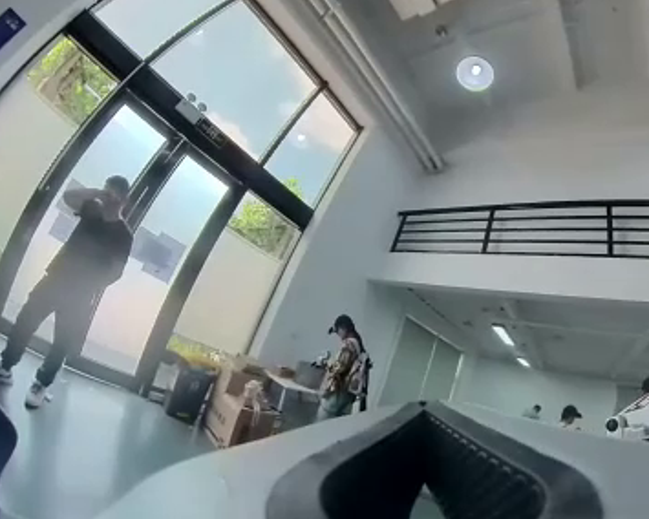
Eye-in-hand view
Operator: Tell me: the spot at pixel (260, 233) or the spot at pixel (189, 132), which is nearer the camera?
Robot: The spot at pixel (189, 132).
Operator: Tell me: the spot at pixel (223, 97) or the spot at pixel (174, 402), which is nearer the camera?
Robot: The spot at pixel (174, 402).
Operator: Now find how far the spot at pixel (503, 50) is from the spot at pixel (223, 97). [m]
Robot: 4.05 m.
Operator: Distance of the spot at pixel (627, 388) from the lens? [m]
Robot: 3.23 m.
